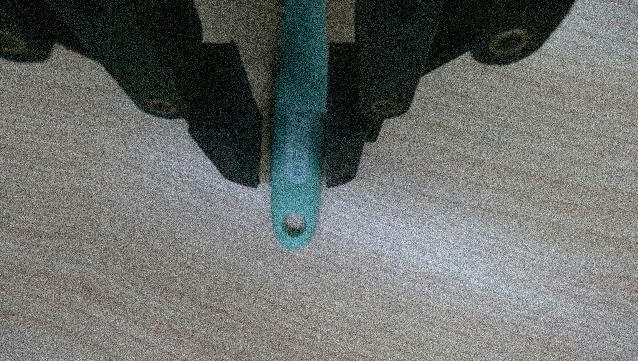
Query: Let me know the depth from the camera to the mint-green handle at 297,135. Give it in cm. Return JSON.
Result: {"estimate_cm": 8.8}
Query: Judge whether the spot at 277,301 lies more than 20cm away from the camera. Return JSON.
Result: {"estimate": false}
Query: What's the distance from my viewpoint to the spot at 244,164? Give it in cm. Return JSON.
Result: {"estimate_cm": 8.4}
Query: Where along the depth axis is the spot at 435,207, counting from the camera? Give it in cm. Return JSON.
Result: {"estimate_cm": 11.4}
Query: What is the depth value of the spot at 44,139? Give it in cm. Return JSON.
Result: {"estimate_cm": 11.1}
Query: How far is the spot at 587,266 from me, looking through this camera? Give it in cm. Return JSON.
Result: {"estimate_cm": 11.6}
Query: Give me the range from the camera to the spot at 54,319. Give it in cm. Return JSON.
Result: {"estimate_cm": 11.4}
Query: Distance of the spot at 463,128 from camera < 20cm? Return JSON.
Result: {"estimate": true}
